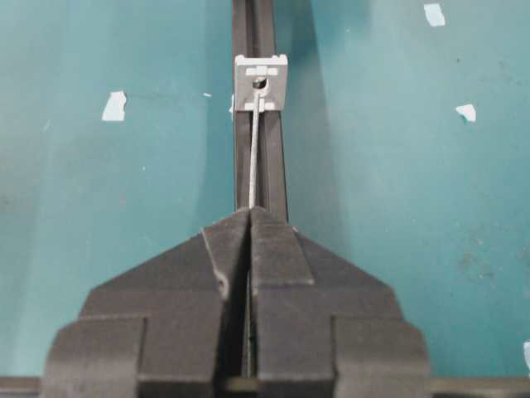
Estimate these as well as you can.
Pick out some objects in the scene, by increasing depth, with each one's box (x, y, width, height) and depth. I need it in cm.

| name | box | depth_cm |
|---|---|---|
| silver metal bracket | [234, 55, 54, 57] | 20.6 |
| black metal rail | [233, 0, 55, 221] | 25.0 |
| white paper scrap | [102, 90, 25, 31] | 26.8 |
| white paper scrap | [455, 104, 21, 19] | 27.6 |

